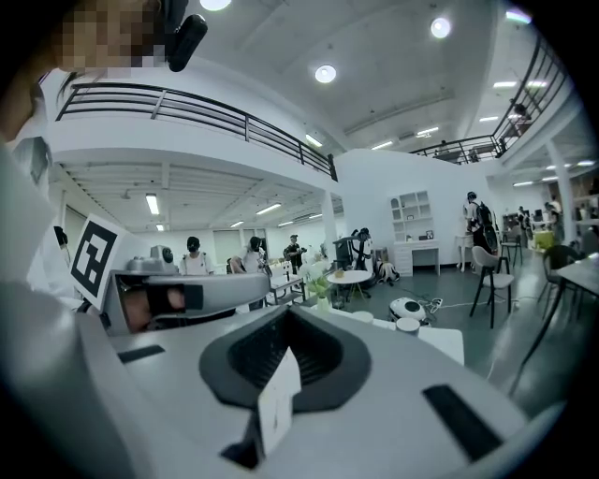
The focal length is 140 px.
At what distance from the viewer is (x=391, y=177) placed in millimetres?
2957

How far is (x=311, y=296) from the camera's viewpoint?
2.778 meters

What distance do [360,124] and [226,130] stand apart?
19.186ft

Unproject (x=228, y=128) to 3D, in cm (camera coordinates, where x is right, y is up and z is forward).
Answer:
(-105.2, 181.6, 185.6)

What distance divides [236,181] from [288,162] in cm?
114.2

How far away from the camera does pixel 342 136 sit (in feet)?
17.010

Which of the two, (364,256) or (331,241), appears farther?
(331,241)

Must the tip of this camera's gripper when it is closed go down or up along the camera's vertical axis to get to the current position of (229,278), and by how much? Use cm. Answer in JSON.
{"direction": "up", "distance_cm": 2.1}

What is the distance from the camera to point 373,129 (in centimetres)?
486.8

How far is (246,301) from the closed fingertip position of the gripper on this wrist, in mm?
32

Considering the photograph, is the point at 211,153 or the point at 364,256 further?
the point at 364,256

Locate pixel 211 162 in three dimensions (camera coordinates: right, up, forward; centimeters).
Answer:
(-108.7, 101.9, 159.1)

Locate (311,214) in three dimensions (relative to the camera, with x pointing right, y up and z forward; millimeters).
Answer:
(808, 1050, 6091)

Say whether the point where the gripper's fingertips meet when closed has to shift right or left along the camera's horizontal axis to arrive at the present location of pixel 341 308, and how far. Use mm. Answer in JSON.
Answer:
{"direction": "right", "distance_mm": 764}

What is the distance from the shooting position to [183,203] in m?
3.002

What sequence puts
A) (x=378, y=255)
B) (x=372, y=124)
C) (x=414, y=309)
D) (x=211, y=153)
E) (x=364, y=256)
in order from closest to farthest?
(x=414, y=309)
(x=211, y=153)
(x=364, y=256)
(x=378, y=255)
(x=372, y=124)

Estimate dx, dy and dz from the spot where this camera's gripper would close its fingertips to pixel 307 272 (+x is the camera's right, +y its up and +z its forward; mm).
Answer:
(68, -88, 463)

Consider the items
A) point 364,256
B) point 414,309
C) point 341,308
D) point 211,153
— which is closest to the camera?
point 414,309

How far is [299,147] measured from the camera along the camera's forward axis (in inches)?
121.70

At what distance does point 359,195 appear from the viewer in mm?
3585

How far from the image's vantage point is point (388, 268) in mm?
2560

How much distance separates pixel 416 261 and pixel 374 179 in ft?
7.667

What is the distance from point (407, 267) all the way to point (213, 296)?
359.3 centimetres

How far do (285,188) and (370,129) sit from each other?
523.2 cm

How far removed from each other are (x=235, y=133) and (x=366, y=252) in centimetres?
329.7

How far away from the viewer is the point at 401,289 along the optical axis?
2.052 m

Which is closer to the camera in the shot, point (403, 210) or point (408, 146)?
point (403, 210)
